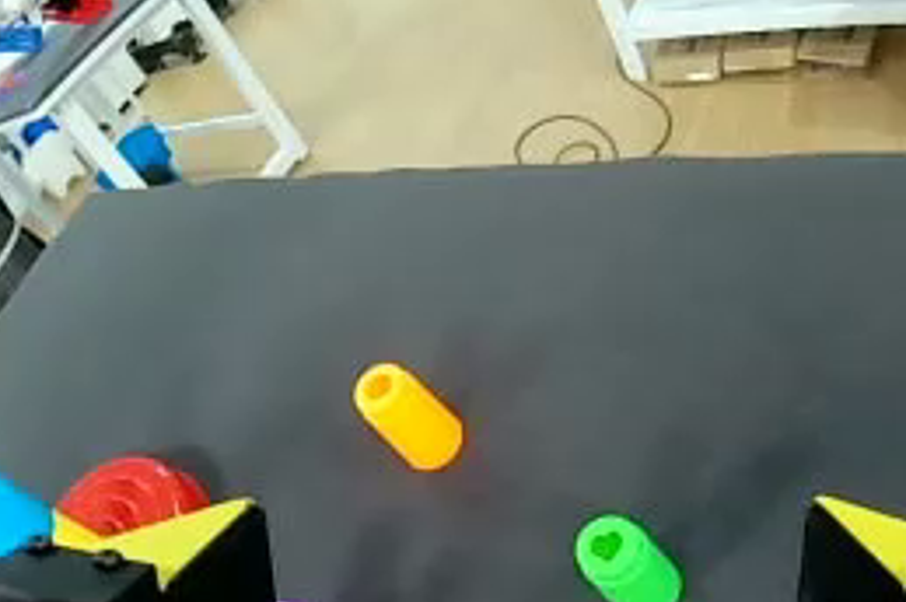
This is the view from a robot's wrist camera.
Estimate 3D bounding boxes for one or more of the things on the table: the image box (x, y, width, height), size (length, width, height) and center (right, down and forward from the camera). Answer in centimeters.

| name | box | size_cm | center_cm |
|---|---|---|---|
| orange plastic cup | [353, 364, 112, 108] | [3.2, 2.6, 5.0] | [-1.9, 5.6, 34.7] |

